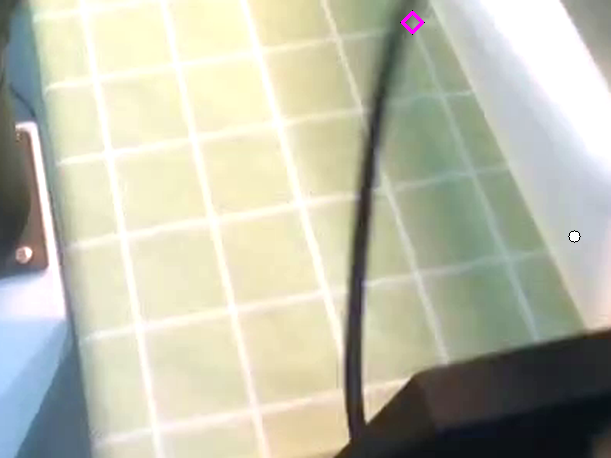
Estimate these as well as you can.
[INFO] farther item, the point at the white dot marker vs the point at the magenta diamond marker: point at the magenta diamond marker
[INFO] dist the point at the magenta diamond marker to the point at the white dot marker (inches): 7
